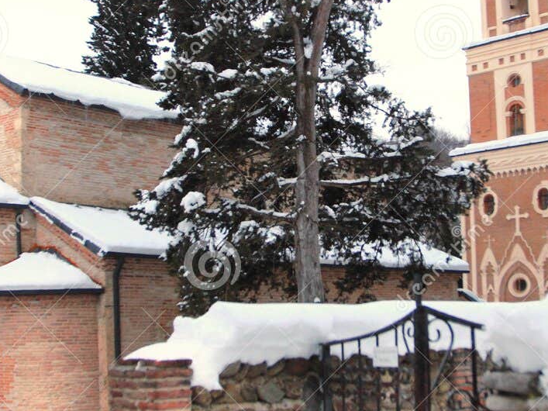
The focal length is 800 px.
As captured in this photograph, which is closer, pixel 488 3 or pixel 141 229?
pixel 141 229

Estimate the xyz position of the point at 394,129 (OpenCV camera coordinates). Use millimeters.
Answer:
(1902, -1201, 12433)

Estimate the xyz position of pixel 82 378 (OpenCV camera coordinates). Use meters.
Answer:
(-3.17, 2.87, 13.77)

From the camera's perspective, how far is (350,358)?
473 centimetres

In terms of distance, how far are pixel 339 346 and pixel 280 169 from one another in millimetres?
7638

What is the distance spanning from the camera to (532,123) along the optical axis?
2552 cm

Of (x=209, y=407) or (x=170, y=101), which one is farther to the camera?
(x=170, y=101)

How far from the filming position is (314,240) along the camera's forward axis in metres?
12.0

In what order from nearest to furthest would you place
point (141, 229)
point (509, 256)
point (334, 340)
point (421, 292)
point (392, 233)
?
point (421, 292) < point (334, 340) < point (392, 233) < point (141, 229) < point (509, 256)

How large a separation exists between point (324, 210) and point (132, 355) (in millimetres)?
7853

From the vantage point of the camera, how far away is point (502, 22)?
86.7ft

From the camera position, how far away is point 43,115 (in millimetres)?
16332

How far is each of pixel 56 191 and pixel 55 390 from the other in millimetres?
4339

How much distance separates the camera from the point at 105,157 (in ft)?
56.6

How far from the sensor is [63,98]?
1648 centimetres

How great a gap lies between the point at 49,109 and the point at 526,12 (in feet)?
55.6

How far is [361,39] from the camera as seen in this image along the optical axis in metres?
13.0

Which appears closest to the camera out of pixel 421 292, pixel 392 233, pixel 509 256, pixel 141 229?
pixel 421 292

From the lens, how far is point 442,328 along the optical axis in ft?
17.2

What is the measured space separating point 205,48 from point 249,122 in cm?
134

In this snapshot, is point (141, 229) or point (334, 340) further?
point (141, 229)

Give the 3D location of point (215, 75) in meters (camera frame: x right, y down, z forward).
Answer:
(-0.87, -1.97, 12.14)

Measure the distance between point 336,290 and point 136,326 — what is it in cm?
363
